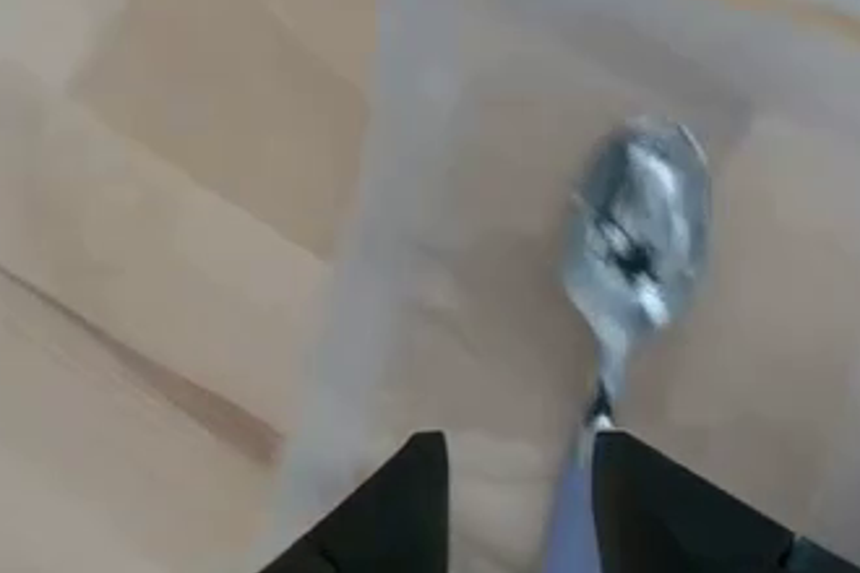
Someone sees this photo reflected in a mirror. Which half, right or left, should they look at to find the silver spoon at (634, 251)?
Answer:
Left
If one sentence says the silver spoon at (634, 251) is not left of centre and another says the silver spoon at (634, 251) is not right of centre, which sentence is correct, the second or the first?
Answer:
The first
